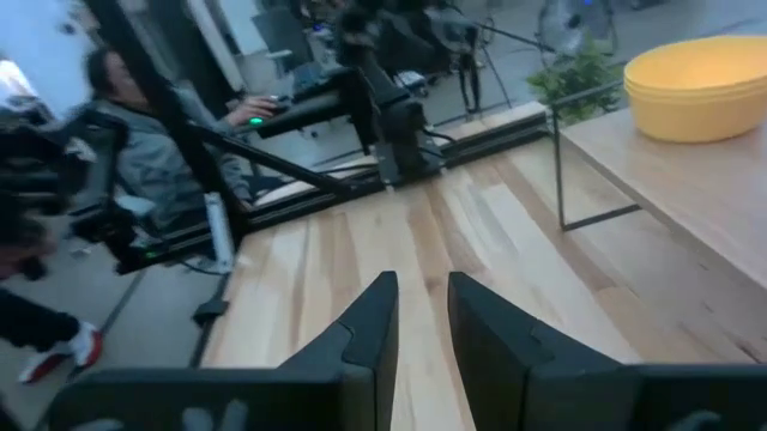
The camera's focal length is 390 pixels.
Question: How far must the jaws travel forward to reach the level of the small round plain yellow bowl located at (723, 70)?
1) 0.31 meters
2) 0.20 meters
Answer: 1) 0.31 meters

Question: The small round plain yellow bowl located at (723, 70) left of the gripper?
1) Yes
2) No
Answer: 2) No

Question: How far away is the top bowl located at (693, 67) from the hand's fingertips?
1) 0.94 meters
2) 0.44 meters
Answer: 2) 0.44 meters

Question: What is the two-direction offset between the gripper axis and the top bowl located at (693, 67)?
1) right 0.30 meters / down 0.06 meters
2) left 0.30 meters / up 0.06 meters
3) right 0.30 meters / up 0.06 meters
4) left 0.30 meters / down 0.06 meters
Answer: 3) right 0.30 meters / up 0.06 meters

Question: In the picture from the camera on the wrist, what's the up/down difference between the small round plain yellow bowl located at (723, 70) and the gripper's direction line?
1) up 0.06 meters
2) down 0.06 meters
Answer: 1) up 0.06 meters

